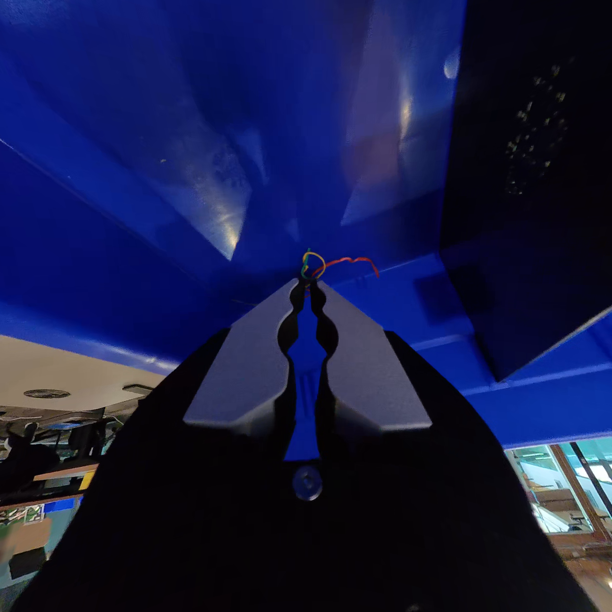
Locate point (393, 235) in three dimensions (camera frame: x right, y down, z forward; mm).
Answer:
(45, -37, 133)

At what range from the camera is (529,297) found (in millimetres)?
75

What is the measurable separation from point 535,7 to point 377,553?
0.327 feet

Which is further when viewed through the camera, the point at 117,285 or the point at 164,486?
the point at 117,285

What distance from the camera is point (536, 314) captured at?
0.073 m

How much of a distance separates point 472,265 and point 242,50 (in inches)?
4.20

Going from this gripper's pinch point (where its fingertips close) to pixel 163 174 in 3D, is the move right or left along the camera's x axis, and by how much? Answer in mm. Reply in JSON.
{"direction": "left", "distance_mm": 51}

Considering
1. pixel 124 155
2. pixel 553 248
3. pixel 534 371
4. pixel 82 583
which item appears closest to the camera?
pixel 82 583

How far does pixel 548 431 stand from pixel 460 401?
0.076 metres

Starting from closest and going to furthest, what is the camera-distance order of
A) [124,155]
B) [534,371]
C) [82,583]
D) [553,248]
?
1. [82,583]
2. [553,248]
3. [124,155]
4. [534,371]

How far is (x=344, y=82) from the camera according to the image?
2.94 inches

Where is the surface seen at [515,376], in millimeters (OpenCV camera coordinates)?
(96, 32, 118)

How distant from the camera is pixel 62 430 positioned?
340.8 centimetres

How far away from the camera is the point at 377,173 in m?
0.101

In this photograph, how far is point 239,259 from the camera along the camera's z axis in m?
0.133

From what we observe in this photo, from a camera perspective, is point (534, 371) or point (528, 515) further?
point (534, 371)

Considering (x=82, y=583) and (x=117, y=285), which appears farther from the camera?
(x=117, y=285)

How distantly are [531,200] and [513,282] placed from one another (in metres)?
0.028

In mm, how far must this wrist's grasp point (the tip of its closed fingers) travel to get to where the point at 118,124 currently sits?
103

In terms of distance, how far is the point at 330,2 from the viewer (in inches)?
2.40

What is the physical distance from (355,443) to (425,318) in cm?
9.2

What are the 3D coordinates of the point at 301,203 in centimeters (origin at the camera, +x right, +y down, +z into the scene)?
(-0.2, -4.3, 10.9)

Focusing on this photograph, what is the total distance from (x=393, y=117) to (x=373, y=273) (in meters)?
0.087

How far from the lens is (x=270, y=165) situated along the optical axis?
0.093 meters

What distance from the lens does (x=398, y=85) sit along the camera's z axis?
0.077 m

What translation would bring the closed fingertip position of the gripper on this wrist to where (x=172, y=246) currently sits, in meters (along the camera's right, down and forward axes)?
(-0.062, -0.013, -0.034)

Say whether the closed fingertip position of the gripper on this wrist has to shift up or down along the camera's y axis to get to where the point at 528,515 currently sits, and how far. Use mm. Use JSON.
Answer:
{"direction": "down", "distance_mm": 55}
